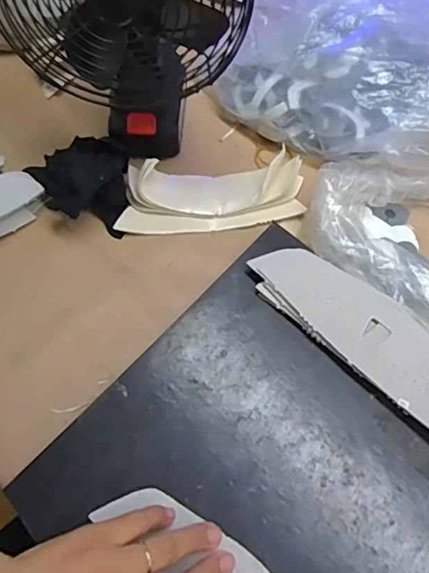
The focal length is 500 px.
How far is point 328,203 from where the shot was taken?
45.4cm

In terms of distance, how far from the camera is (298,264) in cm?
43.3

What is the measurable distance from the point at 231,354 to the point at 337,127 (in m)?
0.288

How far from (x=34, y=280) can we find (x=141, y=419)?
0.173 m

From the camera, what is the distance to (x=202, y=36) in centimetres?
44.5

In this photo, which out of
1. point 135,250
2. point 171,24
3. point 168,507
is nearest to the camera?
point 168,507

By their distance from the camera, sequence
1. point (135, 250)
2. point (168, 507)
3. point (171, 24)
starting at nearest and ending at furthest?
point (168, 507) → point (171, 24) → point (135, 250)

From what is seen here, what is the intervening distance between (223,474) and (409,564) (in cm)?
13.2

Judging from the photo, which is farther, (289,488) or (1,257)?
(1,257)

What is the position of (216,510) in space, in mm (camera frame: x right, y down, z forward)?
(1, 150, 379)

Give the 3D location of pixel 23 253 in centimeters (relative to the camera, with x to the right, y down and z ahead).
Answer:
(-18.9, -3.5, 49.1)

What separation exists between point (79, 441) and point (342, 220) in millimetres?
283

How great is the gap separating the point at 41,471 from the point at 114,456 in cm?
5.2

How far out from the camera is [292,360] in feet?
1.383

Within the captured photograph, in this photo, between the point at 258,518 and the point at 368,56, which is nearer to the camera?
the point at 258,518

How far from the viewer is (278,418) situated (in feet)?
1.326

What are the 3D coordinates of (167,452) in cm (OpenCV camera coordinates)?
(-3.5, 11.8, 39.5)

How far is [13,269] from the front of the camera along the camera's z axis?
0.484 metres

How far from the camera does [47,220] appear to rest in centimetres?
50.2

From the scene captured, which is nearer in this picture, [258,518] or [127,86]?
[258,518]

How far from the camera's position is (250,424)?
40.3 centimetres

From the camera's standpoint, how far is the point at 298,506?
0.381 meters

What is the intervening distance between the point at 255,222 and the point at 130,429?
222 mm
